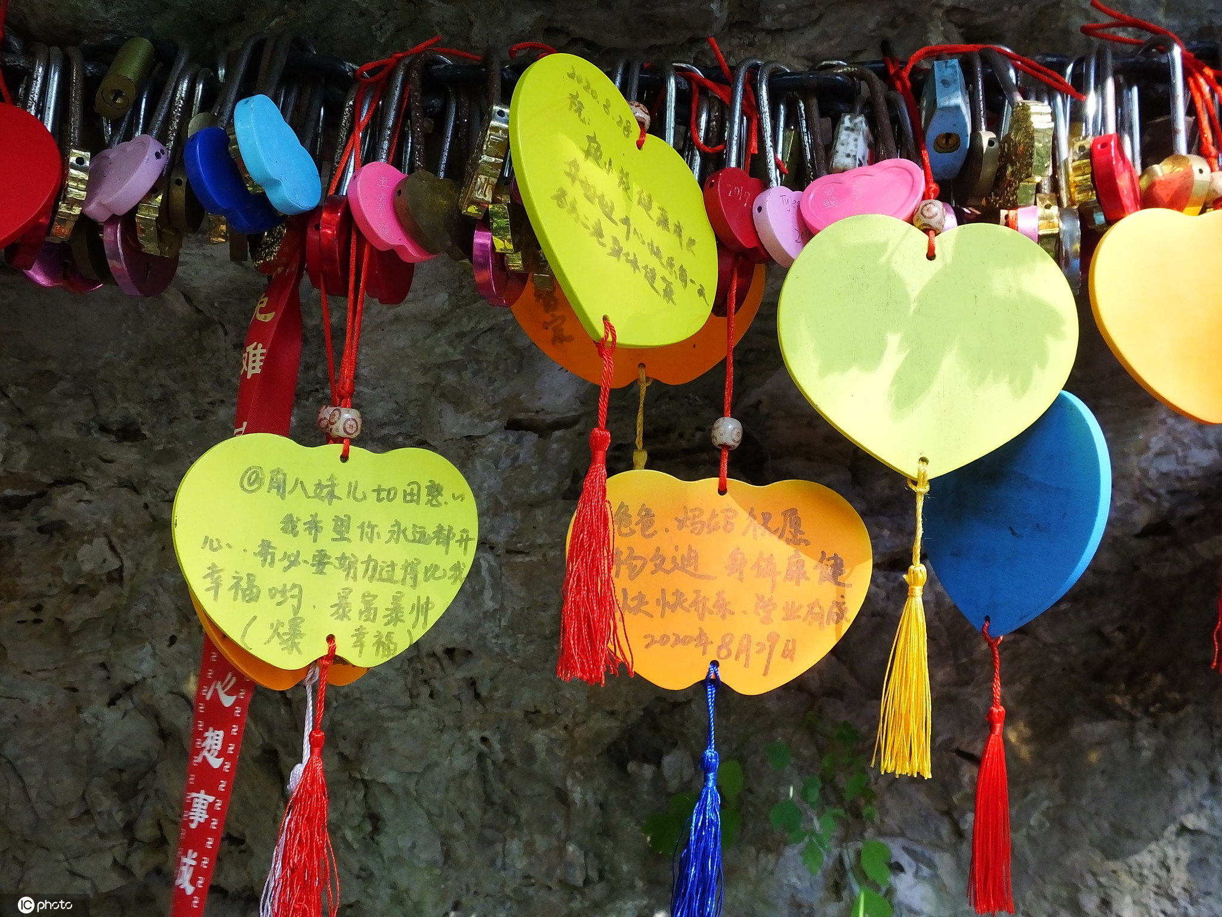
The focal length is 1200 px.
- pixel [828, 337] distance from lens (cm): 38.4
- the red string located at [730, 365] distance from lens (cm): 43.7
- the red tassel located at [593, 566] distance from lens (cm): 38.5
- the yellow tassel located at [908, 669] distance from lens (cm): 40.6
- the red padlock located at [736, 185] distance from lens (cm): 41.3
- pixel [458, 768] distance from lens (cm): 54.0
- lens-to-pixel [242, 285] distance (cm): 51.2
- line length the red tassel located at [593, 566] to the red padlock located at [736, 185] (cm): 14.1
